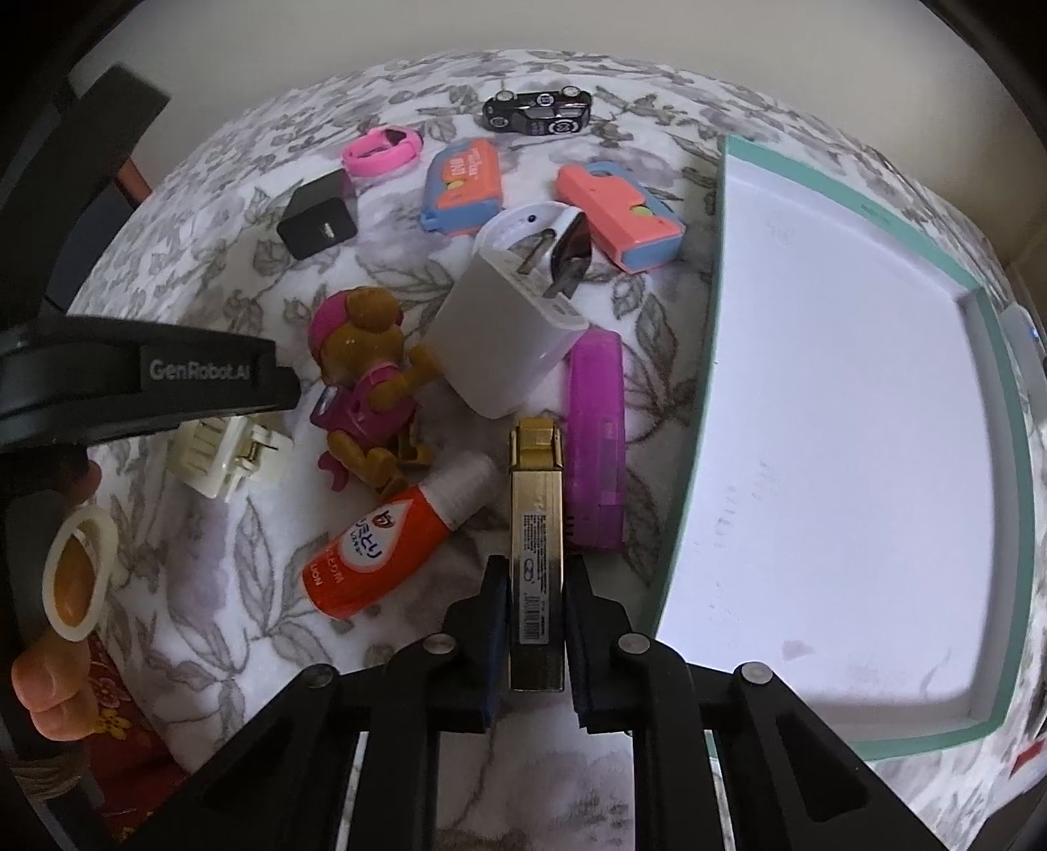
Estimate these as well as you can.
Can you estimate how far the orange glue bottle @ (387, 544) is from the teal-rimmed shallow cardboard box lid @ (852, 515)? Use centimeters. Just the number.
17.2

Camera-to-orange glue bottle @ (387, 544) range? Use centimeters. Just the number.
11.6

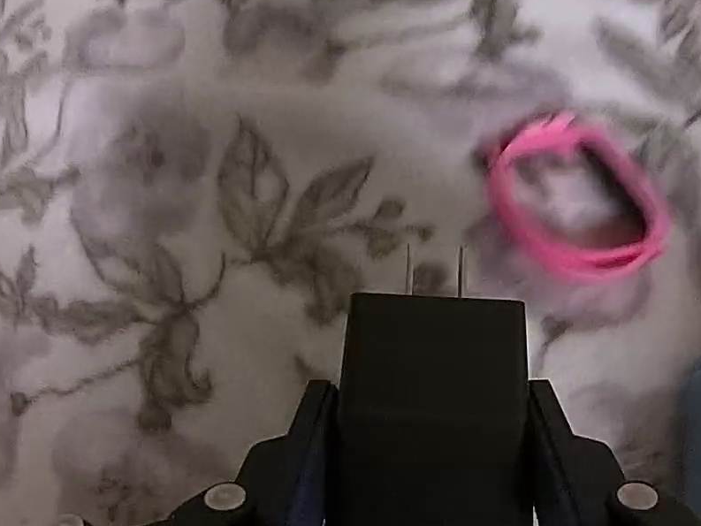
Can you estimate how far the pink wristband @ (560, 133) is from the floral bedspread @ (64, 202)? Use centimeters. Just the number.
19.0

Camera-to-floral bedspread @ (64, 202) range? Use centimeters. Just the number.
18.0

